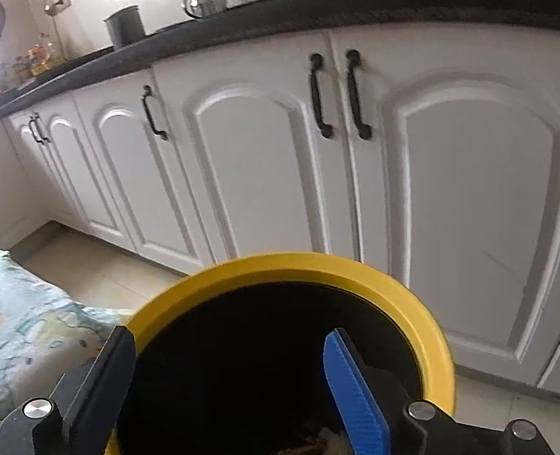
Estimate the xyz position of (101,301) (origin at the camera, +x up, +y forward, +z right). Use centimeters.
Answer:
(-25.5, 117.6, -61.4)

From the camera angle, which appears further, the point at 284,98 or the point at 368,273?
the point at 284,98

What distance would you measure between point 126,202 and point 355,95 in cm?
81.3

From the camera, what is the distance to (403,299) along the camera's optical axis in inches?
11.11

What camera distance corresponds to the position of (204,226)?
878 mm

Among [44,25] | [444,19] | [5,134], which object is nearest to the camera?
[444,19]

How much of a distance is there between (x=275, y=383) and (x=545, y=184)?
1.376ft

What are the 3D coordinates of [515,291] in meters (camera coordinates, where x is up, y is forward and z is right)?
(-0.093, 0.496, 0.370)

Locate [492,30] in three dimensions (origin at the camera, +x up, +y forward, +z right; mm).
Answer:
(224, 337, 251)

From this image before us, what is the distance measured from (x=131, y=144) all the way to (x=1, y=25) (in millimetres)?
1777

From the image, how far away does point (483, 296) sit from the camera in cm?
53.8

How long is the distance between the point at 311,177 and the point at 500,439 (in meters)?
0.570

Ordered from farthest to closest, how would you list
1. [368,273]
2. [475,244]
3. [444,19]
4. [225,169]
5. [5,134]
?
[5,134], [225,169], [475,244], [444,19], [368,273]

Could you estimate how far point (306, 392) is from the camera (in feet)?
1.350

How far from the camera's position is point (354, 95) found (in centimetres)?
47.1

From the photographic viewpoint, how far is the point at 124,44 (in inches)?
43.63

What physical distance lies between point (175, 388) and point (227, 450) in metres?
0.141

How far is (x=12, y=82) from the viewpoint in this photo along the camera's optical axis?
1671mm

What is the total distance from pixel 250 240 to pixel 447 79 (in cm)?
53.3

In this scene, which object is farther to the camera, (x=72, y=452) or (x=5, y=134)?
(x=5, y=134)

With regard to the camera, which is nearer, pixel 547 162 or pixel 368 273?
pixel 368 273

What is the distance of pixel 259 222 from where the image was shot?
76.0 cm

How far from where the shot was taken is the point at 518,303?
0.500 meters
